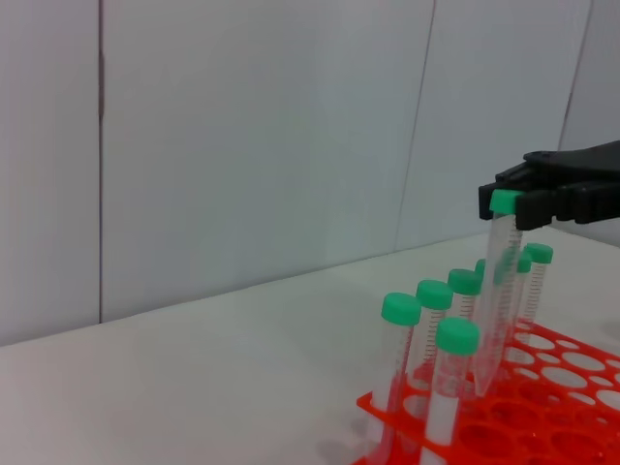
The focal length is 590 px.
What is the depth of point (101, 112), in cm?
46.0
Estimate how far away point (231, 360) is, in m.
0.473
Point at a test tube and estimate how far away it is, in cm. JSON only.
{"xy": [457, 333], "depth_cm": 29.4}
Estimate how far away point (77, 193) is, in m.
0.469
